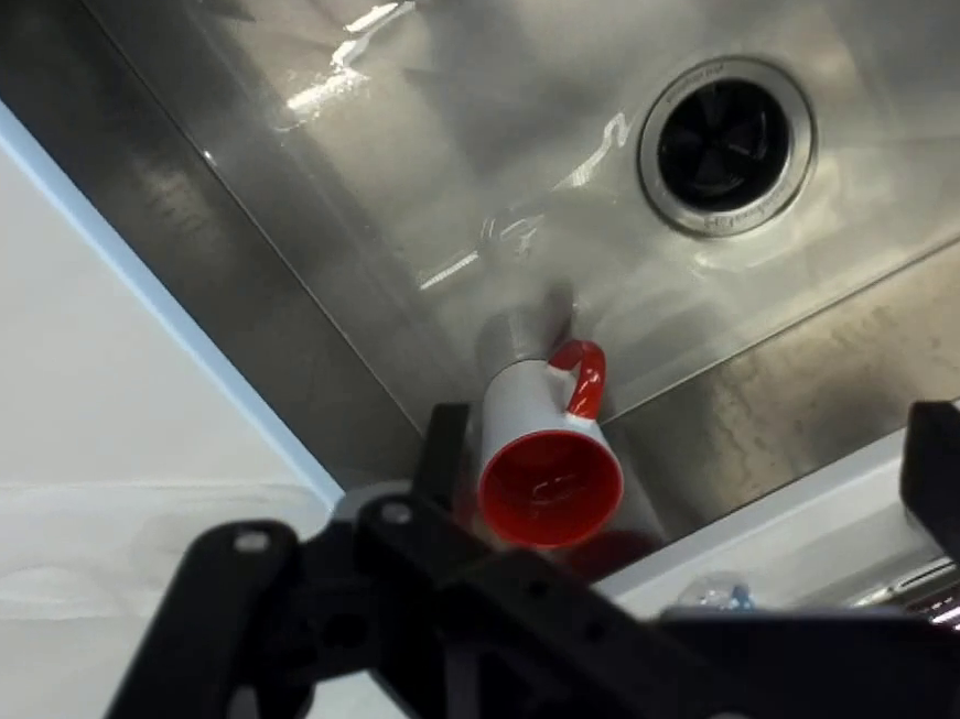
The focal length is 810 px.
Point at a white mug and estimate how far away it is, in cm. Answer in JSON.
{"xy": [549, 467], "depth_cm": 54.1}
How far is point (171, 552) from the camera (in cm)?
40.9
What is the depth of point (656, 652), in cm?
7.9
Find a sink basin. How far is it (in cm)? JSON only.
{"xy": [367, 115], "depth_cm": 49.4}
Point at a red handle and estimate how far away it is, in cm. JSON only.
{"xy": [578, 357], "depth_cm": 54.1}
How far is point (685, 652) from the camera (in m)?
0.08
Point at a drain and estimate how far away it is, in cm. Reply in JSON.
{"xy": [725, 139], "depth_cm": 52.8}
